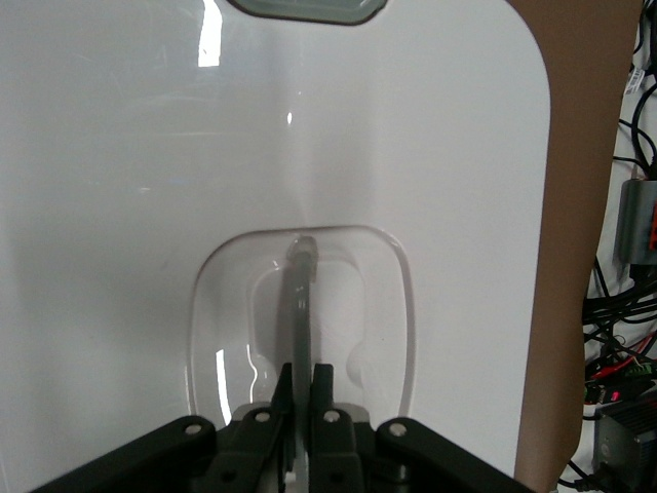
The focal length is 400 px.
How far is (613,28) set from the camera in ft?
1.262

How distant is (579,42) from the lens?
0.379 m

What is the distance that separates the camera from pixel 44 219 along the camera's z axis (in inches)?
5.05

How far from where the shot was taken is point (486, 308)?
186 millimetres

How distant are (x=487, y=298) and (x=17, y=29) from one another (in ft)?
0.652

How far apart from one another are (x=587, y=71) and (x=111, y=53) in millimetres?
432

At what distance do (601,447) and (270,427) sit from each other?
58.9 centimetres

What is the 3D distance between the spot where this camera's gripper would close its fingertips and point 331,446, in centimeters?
6.7

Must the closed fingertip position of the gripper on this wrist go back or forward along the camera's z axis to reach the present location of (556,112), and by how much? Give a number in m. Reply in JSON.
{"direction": "forward", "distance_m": 0.226}

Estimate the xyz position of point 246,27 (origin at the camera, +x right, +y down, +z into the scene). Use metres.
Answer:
(-0.028, -0.073, 0.130)

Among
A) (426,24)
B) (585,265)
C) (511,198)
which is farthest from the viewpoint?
(585,265)

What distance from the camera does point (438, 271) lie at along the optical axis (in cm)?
17.6

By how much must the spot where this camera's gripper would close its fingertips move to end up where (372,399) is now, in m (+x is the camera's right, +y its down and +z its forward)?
(0.029, 0.004, 0.015)

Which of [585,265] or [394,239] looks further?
[585,265]

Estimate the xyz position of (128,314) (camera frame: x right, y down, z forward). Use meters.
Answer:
(-0.074, 0.023, 0.143)

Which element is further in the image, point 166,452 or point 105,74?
point 105,74

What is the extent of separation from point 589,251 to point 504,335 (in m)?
0.331

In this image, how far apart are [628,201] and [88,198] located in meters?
0.519

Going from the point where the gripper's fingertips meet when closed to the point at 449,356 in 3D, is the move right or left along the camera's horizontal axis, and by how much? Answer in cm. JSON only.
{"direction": "right", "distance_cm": 6.5}

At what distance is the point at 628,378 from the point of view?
48.3 centimetres

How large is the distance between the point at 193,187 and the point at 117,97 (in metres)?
0.036

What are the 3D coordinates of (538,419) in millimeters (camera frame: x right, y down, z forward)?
(248, 202, 473)

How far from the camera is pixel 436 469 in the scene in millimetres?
94

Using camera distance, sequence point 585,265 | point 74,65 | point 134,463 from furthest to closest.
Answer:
point 585,265 → point 74,65 → point 134,463

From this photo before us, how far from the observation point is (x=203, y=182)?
0.141m

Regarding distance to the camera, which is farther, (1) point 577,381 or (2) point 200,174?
(1) point 577,381

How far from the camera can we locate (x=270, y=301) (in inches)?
6.05
